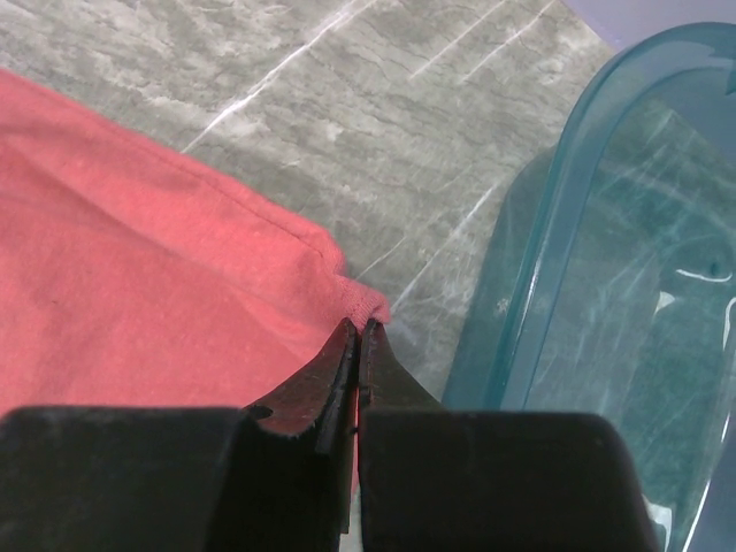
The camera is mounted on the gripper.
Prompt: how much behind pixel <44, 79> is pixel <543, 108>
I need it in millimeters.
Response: 66 mm

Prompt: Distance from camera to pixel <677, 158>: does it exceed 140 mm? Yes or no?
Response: Yes

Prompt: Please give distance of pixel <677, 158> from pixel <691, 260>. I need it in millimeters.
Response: 64 mm

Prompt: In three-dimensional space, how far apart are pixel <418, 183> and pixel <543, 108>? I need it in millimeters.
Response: 84 mm

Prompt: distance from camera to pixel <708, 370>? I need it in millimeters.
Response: 289 mm

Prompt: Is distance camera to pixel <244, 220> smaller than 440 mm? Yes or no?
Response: Yes

